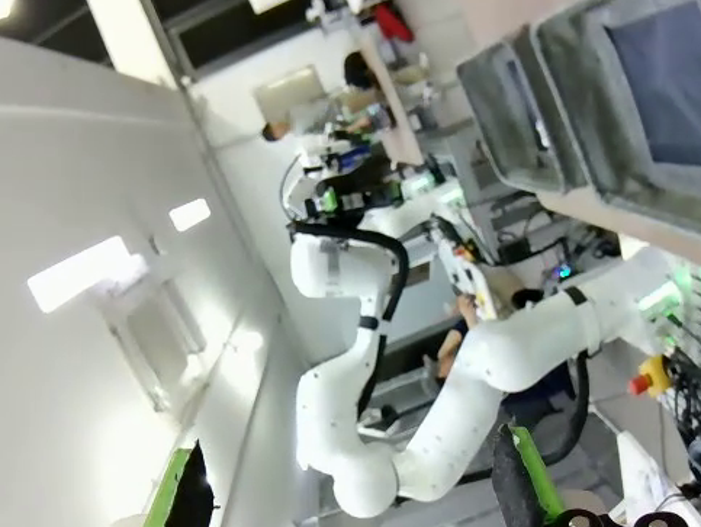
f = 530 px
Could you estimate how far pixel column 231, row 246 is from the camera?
~5.34 m
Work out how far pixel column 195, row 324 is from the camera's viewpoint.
~3.52 m
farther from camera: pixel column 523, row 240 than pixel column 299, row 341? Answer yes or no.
no
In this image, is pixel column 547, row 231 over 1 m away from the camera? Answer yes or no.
yes
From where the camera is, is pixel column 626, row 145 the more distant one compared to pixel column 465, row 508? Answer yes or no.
no
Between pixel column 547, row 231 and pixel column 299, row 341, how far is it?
~4.09 m
